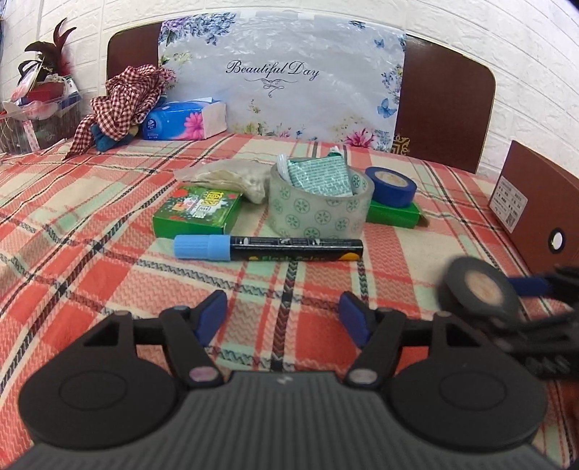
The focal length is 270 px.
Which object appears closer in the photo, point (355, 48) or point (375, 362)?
point (375, 362)

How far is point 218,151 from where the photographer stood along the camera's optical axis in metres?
0.370

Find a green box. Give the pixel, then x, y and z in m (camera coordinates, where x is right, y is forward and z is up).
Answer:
[393, 214], at (0.105, 0.241, 0.018)

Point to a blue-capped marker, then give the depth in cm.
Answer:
(268,248), 18.4 cm

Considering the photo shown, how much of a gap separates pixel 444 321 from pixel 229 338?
10.4cm

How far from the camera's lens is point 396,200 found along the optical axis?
23.7 centimetres

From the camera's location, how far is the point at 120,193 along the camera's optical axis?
253mm

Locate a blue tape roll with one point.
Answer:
(394,186)

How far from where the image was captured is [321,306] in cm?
15.8

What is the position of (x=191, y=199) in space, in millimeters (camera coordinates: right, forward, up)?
(-77, 220, 29)

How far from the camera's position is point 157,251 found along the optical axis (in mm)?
186

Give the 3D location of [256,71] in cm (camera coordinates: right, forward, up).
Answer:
(-4.7, 42.7, 29.6)

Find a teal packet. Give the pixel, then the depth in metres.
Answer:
(318, 173), 0.217 metres

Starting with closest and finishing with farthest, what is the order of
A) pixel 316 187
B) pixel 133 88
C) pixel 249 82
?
pixel 316 187 < pixel 133 88 < pixel 249 82

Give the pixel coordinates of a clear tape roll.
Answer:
(319, 208)

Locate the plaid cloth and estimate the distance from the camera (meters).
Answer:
(72, 225), 0.198 meters

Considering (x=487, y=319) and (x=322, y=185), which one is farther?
(x=322, y=185)

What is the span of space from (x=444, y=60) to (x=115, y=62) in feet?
2.270

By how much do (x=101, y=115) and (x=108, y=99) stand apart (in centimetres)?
6.0

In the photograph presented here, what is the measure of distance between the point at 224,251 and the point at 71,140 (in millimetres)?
555

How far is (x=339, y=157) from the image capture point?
0.748ft

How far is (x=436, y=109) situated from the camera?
1.342ft

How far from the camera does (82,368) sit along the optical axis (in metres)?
0.051
